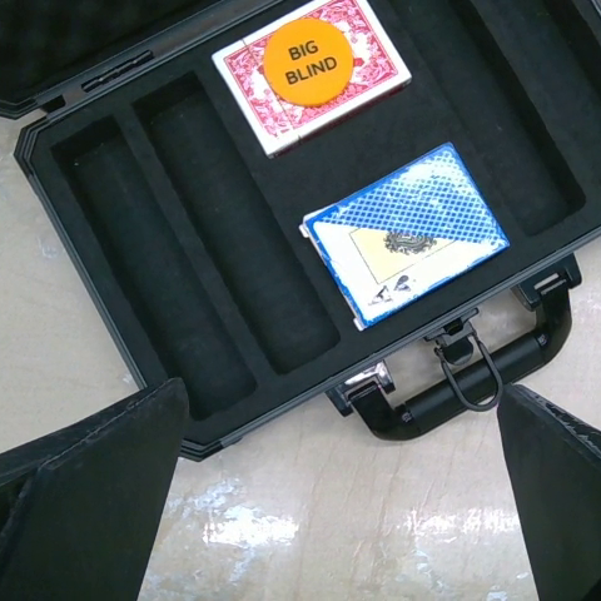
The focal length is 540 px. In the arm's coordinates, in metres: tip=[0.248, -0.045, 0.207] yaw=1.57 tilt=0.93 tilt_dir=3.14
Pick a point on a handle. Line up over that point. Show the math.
Handle: pixel (403, 422)
Spot straight below the gripper: (351, 373)
Offset right in the image ≈ 0.031 m
Offset up in the image ≈ -0.031 m
Image right, in the arm's axes = (cos(yaw), sin(yaw)) = (cos(1.57), sin(1.57)) = (0.001, 1.000)
Image up, in the arm's axes = (-sin(yaw), cos(yaw)) = (-1.000, 0.001)
Move = offset right × image right + offset up × image up = 0.031 × (0.001, 1.000) + (-0.031) × (-1.000, 0.001) = (0.031, 0.031) m
Target = tip + move = (0.248, -0.045) + (0.031, 0.031) = (0.279, -0.014) m
Length of the move = √(0.031² + 0.031²) = 0.044 m
Lined up to begin with (within 0.02 m)? 0.044 ≥ 0.02, so no
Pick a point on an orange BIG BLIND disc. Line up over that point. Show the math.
Orange BIG BLIND disc: pixel (308, 59)
Spot straight below the gripper: (351, 373)
Offset right in the image ≈ -0.025 m
Offset up in the image ≈ 0.169 m
Image right, in the arm's axes = (cos(yaw), sin(yaw)) = (cos(1.57), sin(1.57)) = (0.001, 1.000)
Image up, in the arm's axes = (-sin(yaw), cos(yaw)) = (-1.000, 0.001)
Move = offset right × image right + offset up × image up = -0.025 × (0.001, 1.000) + 0.169 × (-1.000, 0.001) = (-0.169, -0.025) m
Target = tip + move = (0.248, -0.045) + (-0.169, -0.025) = (0.079, -0.070) m
Length of the move = √((-0.169)² + (-0.025)²) = 0.171 m
Lined up to begin with (within 0.02 m)? 0.171 ≥ 0.02, so no
